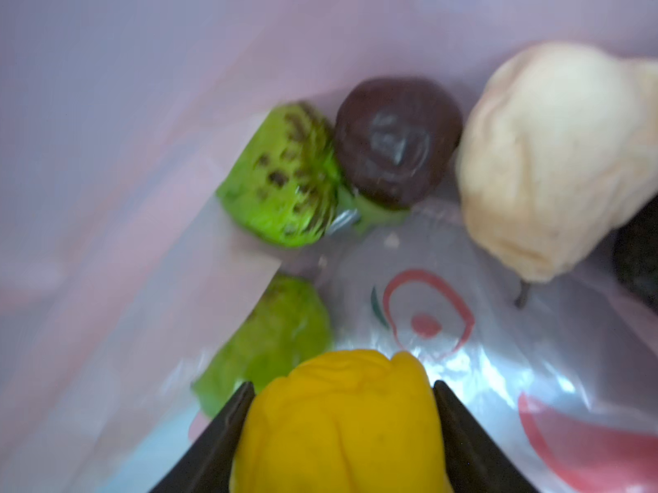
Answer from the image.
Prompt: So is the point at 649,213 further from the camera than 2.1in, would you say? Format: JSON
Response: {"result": true}

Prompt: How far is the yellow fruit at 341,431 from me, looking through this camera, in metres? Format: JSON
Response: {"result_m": 0.071}

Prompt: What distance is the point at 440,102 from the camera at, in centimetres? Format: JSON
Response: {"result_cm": 10.7}

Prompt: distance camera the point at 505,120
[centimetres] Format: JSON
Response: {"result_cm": 9.1}

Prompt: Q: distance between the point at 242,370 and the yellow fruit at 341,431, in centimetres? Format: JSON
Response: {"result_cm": 7.4}

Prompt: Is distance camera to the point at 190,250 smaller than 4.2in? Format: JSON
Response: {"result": false}

